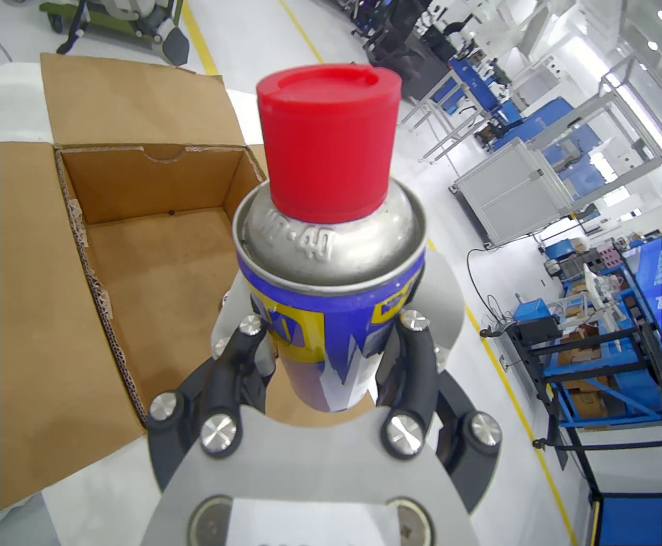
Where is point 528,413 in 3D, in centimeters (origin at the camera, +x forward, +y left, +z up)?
(193.4, -169.9, -122.9)

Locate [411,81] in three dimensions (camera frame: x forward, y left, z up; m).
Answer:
(3.388, -1.240, 2.667)

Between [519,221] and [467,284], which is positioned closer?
[467,284]

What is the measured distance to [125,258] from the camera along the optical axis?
36.1 cm

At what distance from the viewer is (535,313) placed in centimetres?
234.3

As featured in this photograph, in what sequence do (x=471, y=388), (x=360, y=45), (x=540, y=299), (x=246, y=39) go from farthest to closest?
1. (x=360, y=45)
2. (x=540, y=299)
3. (x=246, y=39)
4. (x=471, y=388)

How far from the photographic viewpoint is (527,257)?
3.706 m

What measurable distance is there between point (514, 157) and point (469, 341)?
2167 mm

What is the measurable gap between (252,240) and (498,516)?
7.361ft

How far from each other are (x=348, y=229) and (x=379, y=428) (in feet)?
0.168

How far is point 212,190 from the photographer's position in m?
0.429

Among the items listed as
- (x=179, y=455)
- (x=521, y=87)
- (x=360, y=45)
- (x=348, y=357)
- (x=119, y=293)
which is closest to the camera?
(x=179, y=455)

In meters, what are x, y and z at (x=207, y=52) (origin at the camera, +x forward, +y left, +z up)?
(1.667, 0.858, 1.551)

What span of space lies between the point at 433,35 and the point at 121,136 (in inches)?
193.50

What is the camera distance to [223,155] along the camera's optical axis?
0.367m

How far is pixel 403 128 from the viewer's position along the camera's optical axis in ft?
10.342

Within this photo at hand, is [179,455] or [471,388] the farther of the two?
[471,388]

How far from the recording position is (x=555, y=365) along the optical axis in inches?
82.00

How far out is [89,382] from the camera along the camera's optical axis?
0.183 metres

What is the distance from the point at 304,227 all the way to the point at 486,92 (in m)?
3.576

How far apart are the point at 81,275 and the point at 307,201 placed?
0.839 ft

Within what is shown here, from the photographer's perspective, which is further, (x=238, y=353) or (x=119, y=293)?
(x=119, y=293)

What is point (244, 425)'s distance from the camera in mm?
60
